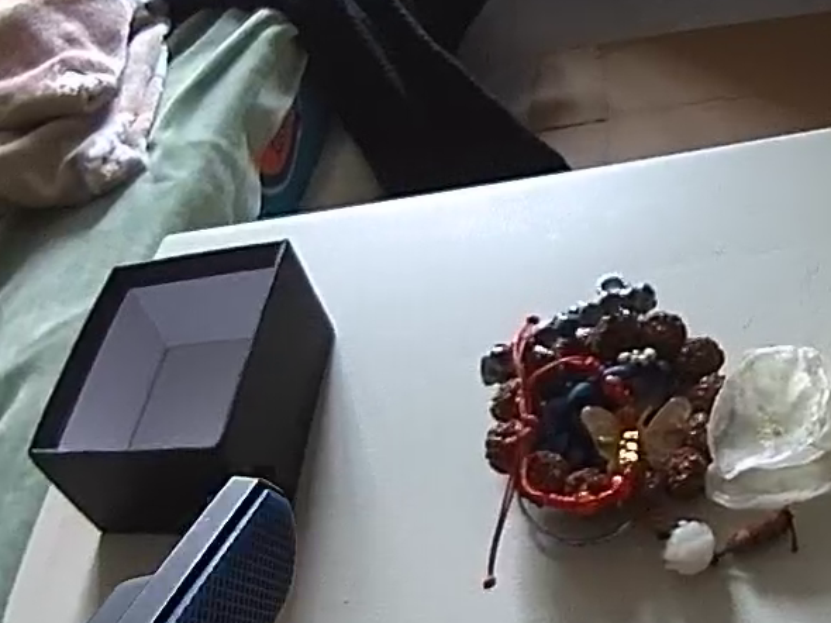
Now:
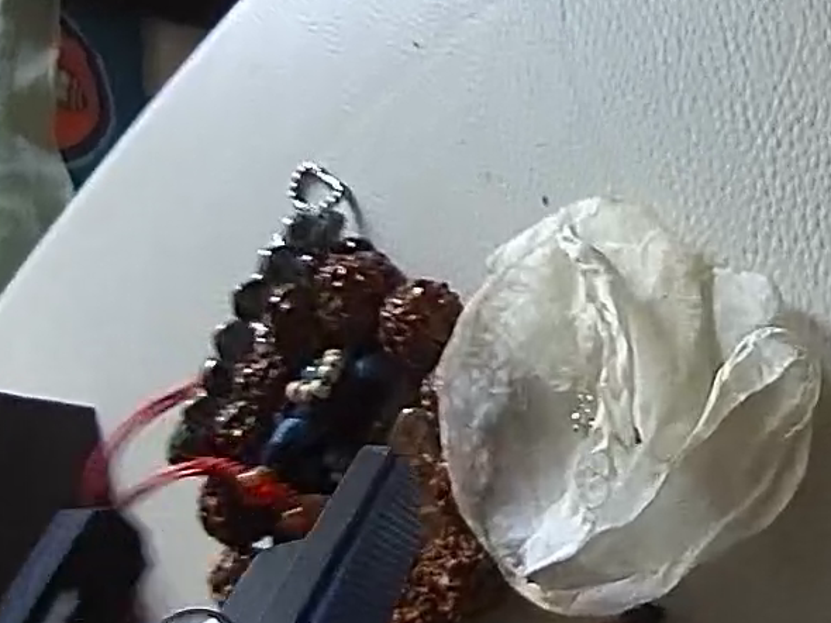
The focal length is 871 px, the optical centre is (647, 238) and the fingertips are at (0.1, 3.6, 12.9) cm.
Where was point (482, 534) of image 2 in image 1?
[714, 452]
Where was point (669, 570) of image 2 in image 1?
[808, 493]
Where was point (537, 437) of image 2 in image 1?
[754, 426]
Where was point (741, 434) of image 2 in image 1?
out of view
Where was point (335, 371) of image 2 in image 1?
[649, 358]
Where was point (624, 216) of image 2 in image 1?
[826, 360]
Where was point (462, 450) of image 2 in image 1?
[718, 414]
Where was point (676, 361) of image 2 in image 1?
out of view
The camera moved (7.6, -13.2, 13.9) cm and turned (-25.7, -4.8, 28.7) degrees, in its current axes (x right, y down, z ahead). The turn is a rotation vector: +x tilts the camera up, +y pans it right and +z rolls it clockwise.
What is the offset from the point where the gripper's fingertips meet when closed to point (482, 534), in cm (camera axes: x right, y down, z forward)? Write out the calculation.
Same point in image 1: (714, 452)
Lens distortion: large, but it mostly cancels out here
Without the rotation = (714, 452) rotated by (25.7, 4.8, -28.7) degrees = (784, -8)
Parallax in y = -8 - 534 = -542 px
Pixels from centre = -8 - 238 = -246 px
Depth = (focal length · move down - pixels from centre · move ahead) / parallax = (871 · (-13.2) - (-246) · 13.9) / (-542) = (-11497.2 - (-3419.4)) / (-542) = -8077.8 / (-542) = 14.9 cm
Right of the camera ≈ -3.0 cm
Down from the camera ≈ 5.4 cm
Offset = (right, down, depth) - fingertips = (-3.0, 5.4, 14.9) - (0.1, 3.6, 12.9) = (-3.1, 1.8, 2.0) cm
Between the fingers? no
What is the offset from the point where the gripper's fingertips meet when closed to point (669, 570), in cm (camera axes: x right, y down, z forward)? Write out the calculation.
Same point in image 1: (808, 493)
Lens distortion: large, but it mostly cancels out here
Without the rotation = (808, 493) rotated by (25.7, 4.8, -28.7) degrees = (889, -18)
Parallax in y = -18 - 570 = -588 px
Pixels from centre = -18 - 238 = -256 px
Depth = (focal length · move down - pixels from centre · move ahead) / parallax = (871 · (-13.2) - (-256) · 13.9) / (-588) = (-11497.2 - (-3558.4)) / (-588) = -7938.8 / (-588) = 13.5 cm
Right of the camera ≈ 0.4 cm
Down from the camera ≈ 5.4 cm
Offset = (right, down, depth) - fingertips = (0.4, 5.4, 13.5) - (0.1, 3.6, 12.9) = (0.3, 1.8, 0.6) cm
Between the fingers? no
